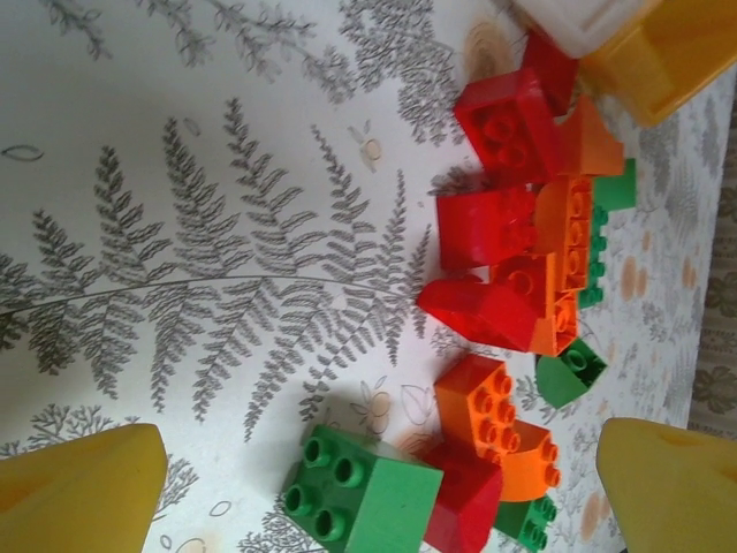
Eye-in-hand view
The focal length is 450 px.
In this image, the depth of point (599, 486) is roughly 38 centimetres.
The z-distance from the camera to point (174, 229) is 12 centimetres.
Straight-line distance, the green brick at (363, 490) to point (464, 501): 6 centimetres.
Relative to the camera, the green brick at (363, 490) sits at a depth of 13 centimetres.
